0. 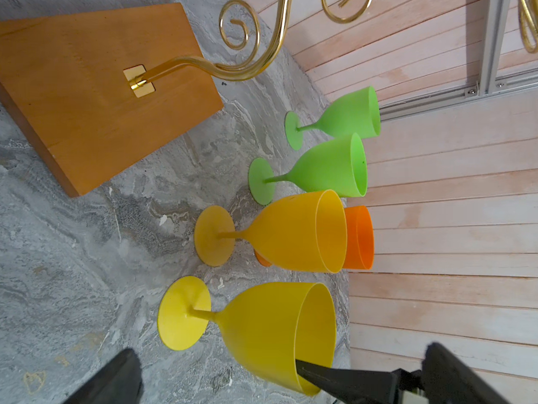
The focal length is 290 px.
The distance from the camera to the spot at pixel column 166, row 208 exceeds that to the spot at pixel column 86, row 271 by 2.7in.
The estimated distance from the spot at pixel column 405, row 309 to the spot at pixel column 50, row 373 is 30.5in.
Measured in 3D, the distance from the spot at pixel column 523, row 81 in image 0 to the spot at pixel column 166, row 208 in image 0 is 33.5in.
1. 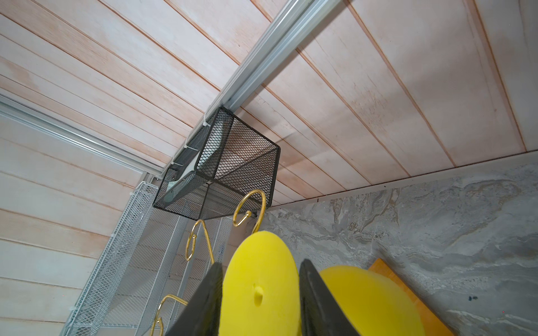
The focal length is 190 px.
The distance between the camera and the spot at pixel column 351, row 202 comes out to 18.2in.
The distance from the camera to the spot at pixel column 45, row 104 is 18.1in.
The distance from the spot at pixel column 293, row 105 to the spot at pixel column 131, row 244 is 19.9in.
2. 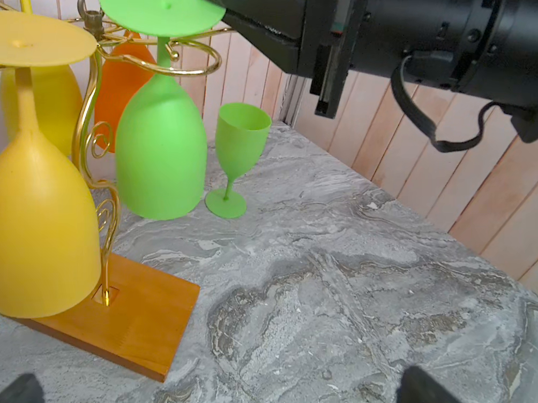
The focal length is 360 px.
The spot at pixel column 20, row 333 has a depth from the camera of 15.0in.
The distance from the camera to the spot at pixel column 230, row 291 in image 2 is 19.7in.
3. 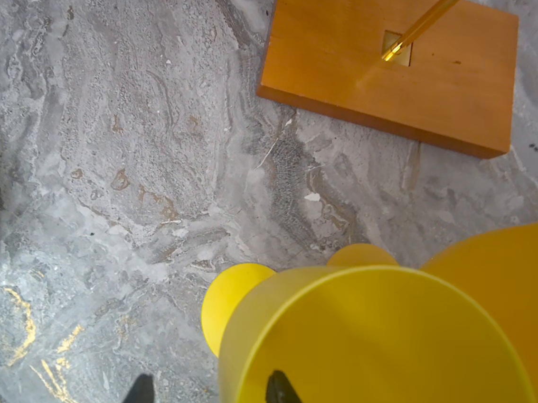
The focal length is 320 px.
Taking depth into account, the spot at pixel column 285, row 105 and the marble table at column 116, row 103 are 5.6in apart.
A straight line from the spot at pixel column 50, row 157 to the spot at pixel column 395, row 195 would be 11.2in long.
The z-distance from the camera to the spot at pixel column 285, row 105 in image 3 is 11.1in.
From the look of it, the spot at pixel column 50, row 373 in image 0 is 9.0in from the camera.
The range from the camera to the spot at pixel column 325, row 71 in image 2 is 8.0in.
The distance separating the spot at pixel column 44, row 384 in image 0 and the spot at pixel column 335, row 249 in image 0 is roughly 10.6in.
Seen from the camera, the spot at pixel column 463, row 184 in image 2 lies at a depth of 29.5in.
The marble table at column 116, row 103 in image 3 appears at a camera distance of 9.5in.
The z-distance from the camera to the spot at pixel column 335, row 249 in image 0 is 12.5in.
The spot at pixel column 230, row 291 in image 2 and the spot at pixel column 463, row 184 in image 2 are 20.1in apart.
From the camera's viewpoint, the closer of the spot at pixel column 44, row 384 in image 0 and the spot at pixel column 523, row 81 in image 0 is the spot at pixel column 44, row 384 in image 0.
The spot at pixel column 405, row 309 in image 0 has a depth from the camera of 30.1in.
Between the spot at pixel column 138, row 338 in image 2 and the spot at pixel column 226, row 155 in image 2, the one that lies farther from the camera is the spot at pixel column 226, row 155 in image 2.
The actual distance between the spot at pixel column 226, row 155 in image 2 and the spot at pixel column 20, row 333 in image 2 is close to 13.1in.
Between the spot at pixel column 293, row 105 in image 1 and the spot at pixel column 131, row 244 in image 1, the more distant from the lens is the spot at pixel column 131, row 244 in image 1.
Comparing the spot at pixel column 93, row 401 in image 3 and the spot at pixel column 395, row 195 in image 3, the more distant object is the spot at pixel column 395, row 195 in image 3.
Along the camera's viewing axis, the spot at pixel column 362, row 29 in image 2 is 7.0in out.
